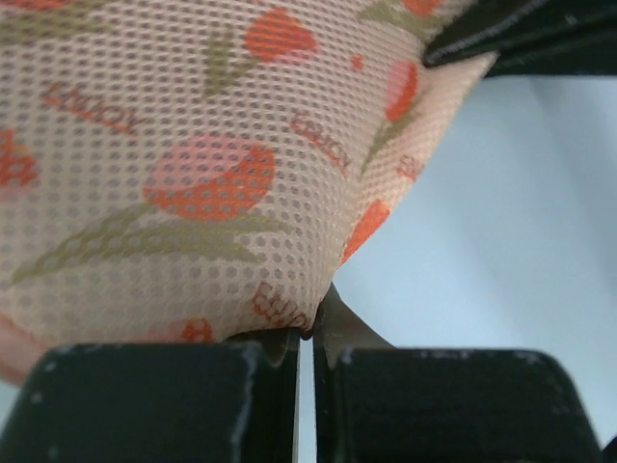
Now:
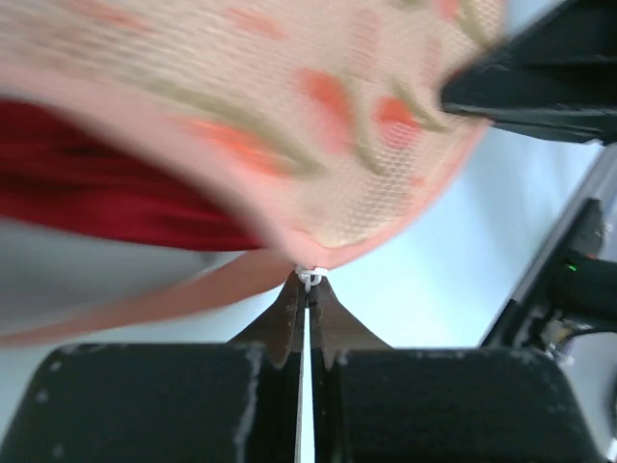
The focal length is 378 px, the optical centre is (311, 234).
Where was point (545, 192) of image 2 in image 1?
out of view
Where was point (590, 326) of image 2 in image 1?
out of view
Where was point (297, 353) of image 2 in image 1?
on the gripper
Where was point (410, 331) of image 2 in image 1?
hidden
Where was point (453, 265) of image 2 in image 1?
[545, 328]
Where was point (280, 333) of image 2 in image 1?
on the gripper
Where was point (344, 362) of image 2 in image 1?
on the gripper
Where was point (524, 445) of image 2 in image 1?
on the gripper
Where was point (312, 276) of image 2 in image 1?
moved
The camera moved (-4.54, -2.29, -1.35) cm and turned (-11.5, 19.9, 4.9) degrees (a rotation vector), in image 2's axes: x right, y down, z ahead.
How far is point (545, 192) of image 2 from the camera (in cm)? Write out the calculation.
Same point in image 1: out of view, so can't triangulate
Depth ~ 33.1 cm
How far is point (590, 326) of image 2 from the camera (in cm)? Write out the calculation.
Same point in image 1: out of view, so can't triangulate
Depth ~ 33.5 cm
